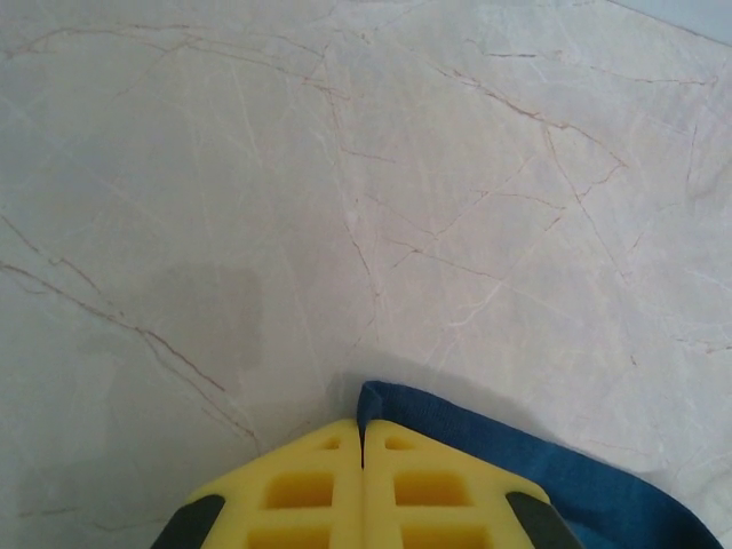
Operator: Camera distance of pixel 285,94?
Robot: 10cm
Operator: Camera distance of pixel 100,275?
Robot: 8cm
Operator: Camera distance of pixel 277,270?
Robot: 9cm
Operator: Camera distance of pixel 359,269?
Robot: 10cm
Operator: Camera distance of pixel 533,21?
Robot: 12cm
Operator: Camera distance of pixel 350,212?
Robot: 10cm
